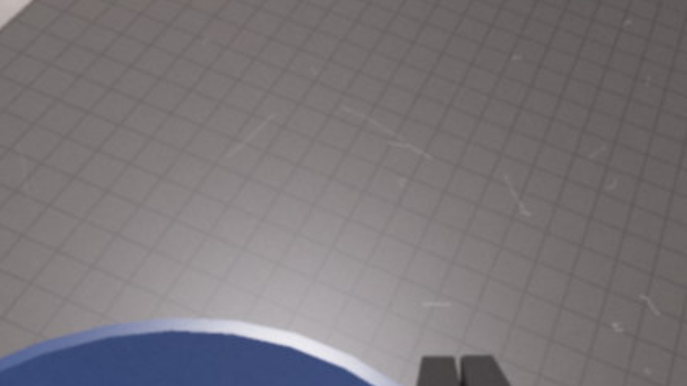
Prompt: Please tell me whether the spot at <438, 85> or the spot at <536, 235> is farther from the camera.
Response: Between the spot at <438, 85> and the spot at <536, 235>, the greater distance from the camera belongs to the spot at <438, 85>.

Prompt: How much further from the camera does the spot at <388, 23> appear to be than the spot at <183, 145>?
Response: Along the optical axis, the spot at <388, 23> lies beyond the spot at <183, 145> by 3.4 centimeters.

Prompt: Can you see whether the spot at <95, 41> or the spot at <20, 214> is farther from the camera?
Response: Depth comparison of the spot at <95, 41> and the spot at <20, 214>: the farther is the spot at <95, 41>.

